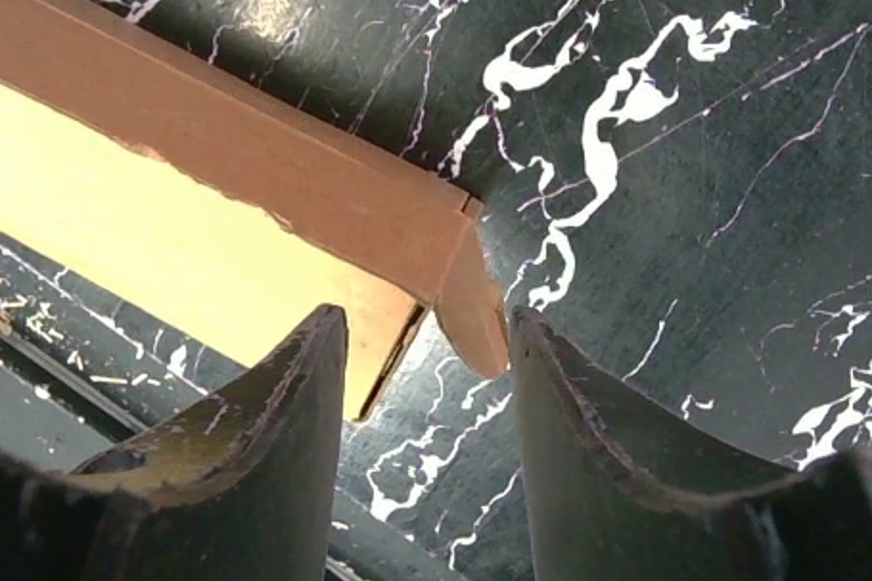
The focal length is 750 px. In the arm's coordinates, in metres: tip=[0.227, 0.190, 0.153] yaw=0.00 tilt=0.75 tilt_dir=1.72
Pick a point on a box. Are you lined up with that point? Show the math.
Box: pixel (16, 133)
Going straight down, the gripper lands at: (438, 312)
Error right in the picture ≈ -0.118 m
Error up in the picture ≈ 0.039 m
Picture right, in the arm's axes = (cos(yaw), sin(yaw)) = (cos(0.00), sin(0.00)) = (1.000, 0.000)
Picture up, in the arm's axes = (-sin(yaw), cos(yaw)) = (0.000, 1.000)
Move = error right * picture right + error up * picture up = -0.118 * (1.000, 0.000) + 0.039 * (0.000, 1.000) = (-0.118, 0.039) m
Goal = tip + move = (0.227, 0.190) + (-0.118, 0.039) = (0.109, 0.229) m
Length of the move = sqrt((-0.118)^2 + 0.039^2) = 0.124 m
Lined up (within 0.02 m)? 0.124 >= 0.02, so no
